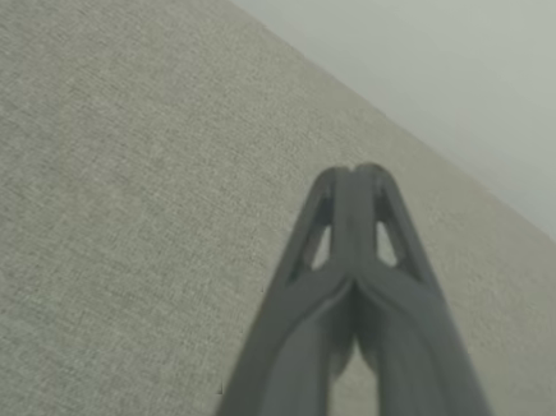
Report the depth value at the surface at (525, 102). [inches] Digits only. 25.3
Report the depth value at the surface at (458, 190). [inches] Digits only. 16.9
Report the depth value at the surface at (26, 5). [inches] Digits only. 11.6
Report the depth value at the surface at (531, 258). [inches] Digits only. 16.8
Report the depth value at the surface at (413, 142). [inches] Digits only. 17.3
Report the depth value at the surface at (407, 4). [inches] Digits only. 23.5
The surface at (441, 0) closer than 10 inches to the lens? no
